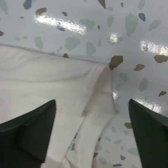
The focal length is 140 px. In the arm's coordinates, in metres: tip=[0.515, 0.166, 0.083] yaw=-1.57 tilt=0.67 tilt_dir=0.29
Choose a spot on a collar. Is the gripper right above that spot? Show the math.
Collar: at (94, 115)
Spot straight below the gripper: (101, 89)
Offset right in the picture ≈ -0.011 m
Offset up in the picture ≈ -0.046 m
Picture right, in the arm's axes = (cos(yaw), sin(yaw)) = (cos(-1.57), sin(-1.57)) = (0.001, -1.000)
Picture up, in the arm's axes = (-sin(yaw), cos(yaw)) = (1.000, 0.001)
Move = offset right · picture right + offset up · picture up = -0.011 · (0.001, -1.000) + (-0.046) · (1.000, 0.001) = (-0.046, 0.011) m
Goal = tip + move = (0.515, 0.166) + (-0.046, 0.011) = (0.469, 0.177) m
Distance to move = √((-0.046)² + 0.011²) = 0.047 m
Lined up (within 0.02 m)? 0.047 ≥ 0.02, so no
